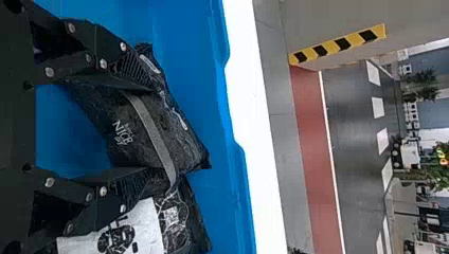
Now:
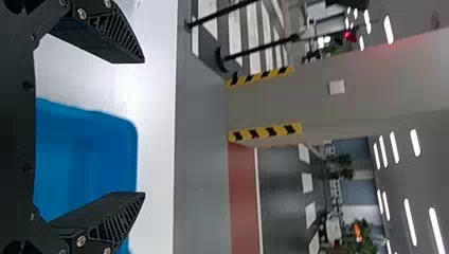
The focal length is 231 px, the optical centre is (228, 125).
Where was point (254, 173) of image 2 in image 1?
[320, 99]
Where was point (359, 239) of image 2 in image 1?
[444, 163]
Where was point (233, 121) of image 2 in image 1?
[293, 40]
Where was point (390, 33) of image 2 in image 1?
out of view
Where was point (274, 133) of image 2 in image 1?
[347, 45]
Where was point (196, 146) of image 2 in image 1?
hidden
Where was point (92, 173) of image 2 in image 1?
[156, 39]
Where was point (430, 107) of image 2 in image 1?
out of view
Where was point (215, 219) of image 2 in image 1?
[285, 147]
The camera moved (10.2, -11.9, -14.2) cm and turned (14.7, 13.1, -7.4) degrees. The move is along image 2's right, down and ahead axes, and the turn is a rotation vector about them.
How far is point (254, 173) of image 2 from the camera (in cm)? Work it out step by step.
Same point in image 1: (320, 99)
Lens distortion: small
With the camera's turn undone = (320, 99) rotated by (-14.7, -13.1, 7.4) degrees = (262, 167)
Shift in x = 262 - 254 = 8 px, too small to triangulate
Depth by eye: about 330.2 cm
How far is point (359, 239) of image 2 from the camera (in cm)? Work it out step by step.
Same point in image 1: (444, 163)
Lens distortion: small
With the camera's turn undone = (444, 163) rotated by (-14.7, -13.1, 7.4) degrees = (365, 239)
Shift in x = 365 - 359 = 6 px, too small to triangulate
Depth by eye: about 775.6 cm
